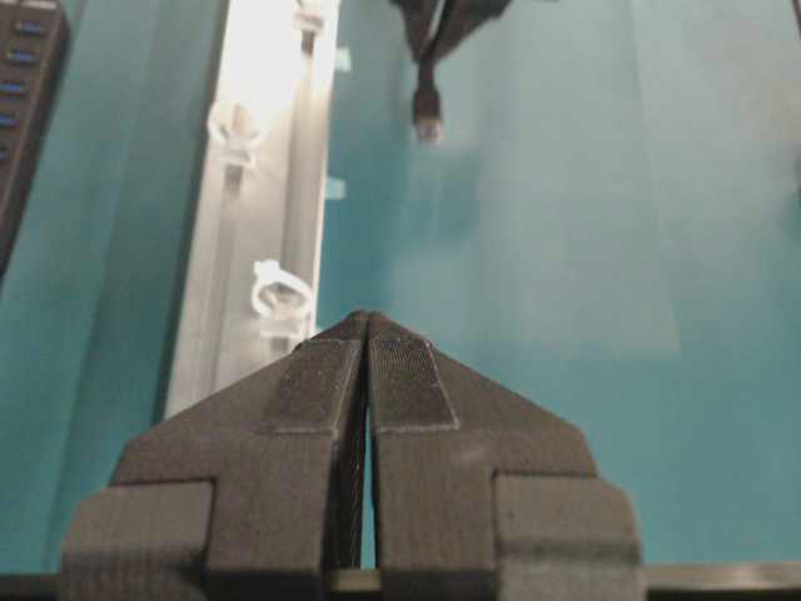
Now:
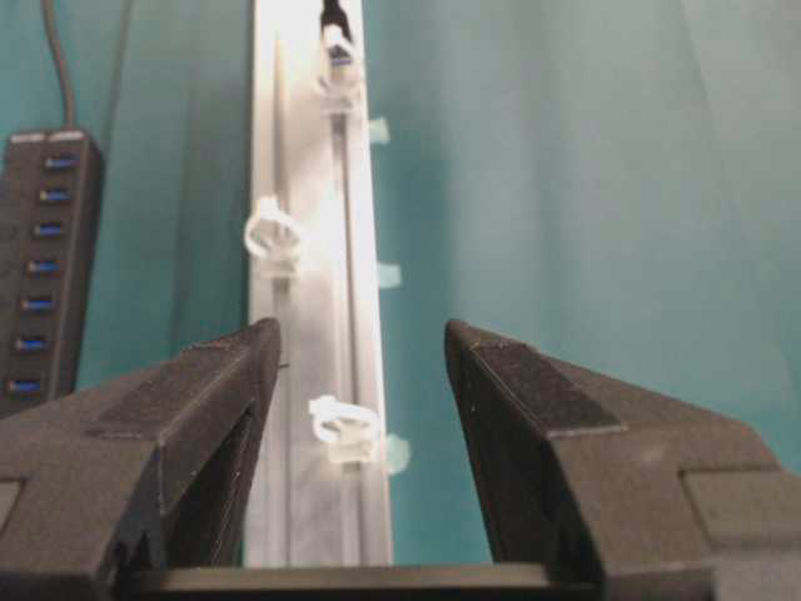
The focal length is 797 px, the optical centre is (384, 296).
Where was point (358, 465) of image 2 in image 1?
[286, 341]
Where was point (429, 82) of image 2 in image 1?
[396, 23]
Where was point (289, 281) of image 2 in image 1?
[243, 169]
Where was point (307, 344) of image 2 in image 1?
[251, 231]
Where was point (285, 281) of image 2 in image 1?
[240, 168]
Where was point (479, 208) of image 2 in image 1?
[426, 142]
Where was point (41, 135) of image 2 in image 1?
[15, 0]
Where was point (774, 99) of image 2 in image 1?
[698, 96]
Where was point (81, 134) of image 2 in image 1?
[55, 6]
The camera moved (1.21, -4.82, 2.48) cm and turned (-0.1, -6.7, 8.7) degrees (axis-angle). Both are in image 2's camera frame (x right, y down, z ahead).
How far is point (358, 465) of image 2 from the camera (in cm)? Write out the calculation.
Same point in image 1: (286, 341)
Lens distortion: small
Corrected for the turn = (286, 341) rotated by (0.1, 6.7, -8.7) degrees = (387, 346)
Shift in y = 346 − 465 = -119 px
Pixels from centre = 346 − 296 = 50 px
Depth = (focal length × move down − pixels from centre × move ahead) ÷ shift = (797 × (-4.82) − 50 × 2.48) ÷ (-119) = (-3841.54 − 124) ÷ (-119) = -3965.54 ÷ (-119) = 33.3 cm
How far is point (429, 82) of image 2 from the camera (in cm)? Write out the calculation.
Same point in image 1: (396, 23)
Lens distortion: small
Corrected for the turn = (396, 23) rotated by (0.1, 6.7, -8.7) degrees = (447, 14)
Shift in y = 14 − 82 = -68 px
Pixels from centre = 14 − 296 = -282 px
Depth = (focal length × move down − pixels from centre × move ahead) ÷ shift = (797 × (-4.82) − (-282) × 2.48) ÷ (-68) = (-3841.54 − (-699.36)) ÷ (-68) = -3142.18 ÷ (-68) = 46.2 cm
